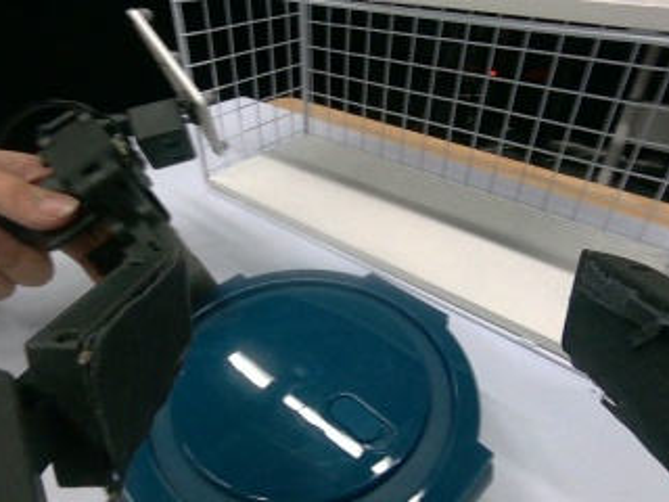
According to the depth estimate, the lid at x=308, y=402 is nineteen centimetres from the camera.
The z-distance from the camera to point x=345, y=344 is twenty-one centimetres.
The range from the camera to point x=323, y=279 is twenty-four centimetres.
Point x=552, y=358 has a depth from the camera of twenty-nine centimetres.
